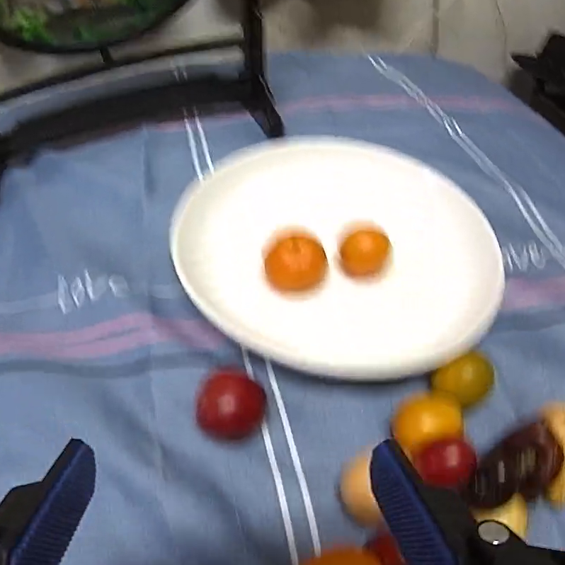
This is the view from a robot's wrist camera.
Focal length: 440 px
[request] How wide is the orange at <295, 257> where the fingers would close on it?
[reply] 4.4 cm
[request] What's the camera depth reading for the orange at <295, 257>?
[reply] 28.9 cm
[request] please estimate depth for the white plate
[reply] 29.9 cm
